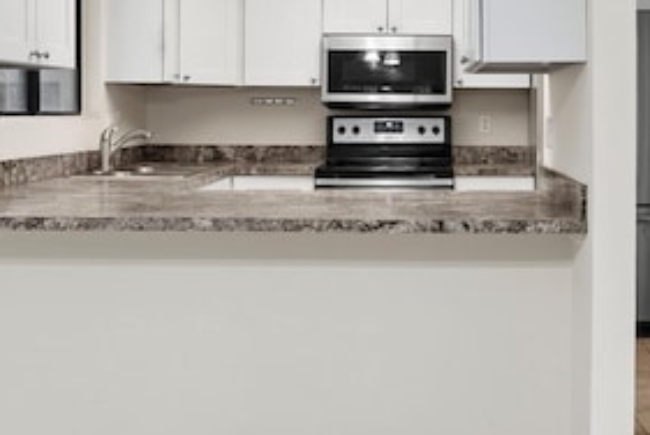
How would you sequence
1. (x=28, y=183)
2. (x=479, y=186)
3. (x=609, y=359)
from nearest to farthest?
(x=609, y=359)
(x=28, y=183)
(x=479, y=186)

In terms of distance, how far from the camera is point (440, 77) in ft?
17.8

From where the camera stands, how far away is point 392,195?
3.25 m

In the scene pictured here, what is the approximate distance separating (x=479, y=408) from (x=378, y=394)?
0.31 metres

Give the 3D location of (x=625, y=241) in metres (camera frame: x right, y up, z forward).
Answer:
(0.80, -0.07, 2.57)

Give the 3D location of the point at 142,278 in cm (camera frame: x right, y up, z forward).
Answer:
(-54, -18, 309)

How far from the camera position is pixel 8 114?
402cm

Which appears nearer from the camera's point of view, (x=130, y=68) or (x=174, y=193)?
(x=174, y=193)

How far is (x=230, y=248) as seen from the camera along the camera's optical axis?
305cm

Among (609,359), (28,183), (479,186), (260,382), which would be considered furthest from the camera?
(479,186)

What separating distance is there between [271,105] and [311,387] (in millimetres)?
3209

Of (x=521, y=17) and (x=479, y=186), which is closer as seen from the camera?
(x=521, y=17)

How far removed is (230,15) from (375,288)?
2.94 meters

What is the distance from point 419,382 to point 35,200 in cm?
135

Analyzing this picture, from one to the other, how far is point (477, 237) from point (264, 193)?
0.77 meters

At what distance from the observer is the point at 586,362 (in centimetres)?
268

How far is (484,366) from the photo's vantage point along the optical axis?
2989mm

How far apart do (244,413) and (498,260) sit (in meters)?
0.90

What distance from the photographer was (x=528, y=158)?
5834 mm

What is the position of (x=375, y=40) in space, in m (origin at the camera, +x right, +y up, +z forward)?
(0.29, 0.99, 5.44)

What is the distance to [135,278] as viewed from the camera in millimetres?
3095

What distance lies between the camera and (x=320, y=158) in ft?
19.7

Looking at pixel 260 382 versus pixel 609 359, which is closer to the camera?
pixel 609 359
